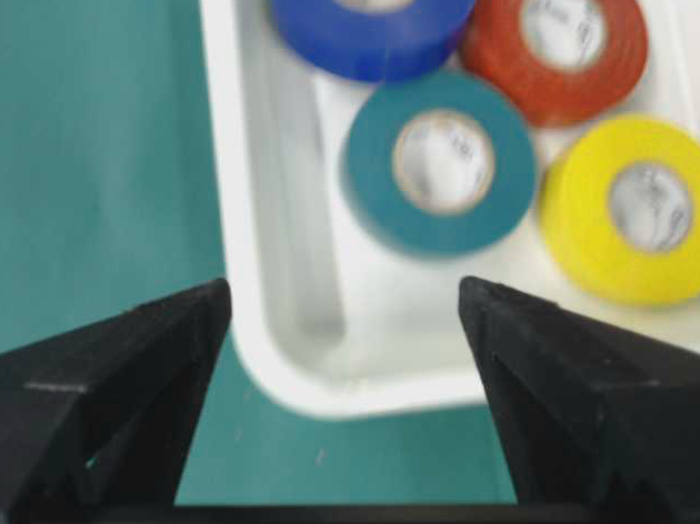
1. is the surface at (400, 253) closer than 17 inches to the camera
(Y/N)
Y
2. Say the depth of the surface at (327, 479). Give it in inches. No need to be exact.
10 inches
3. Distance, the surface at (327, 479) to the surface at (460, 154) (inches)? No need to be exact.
5 inches
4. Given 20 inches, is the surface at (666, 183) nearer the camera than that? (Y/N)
Y
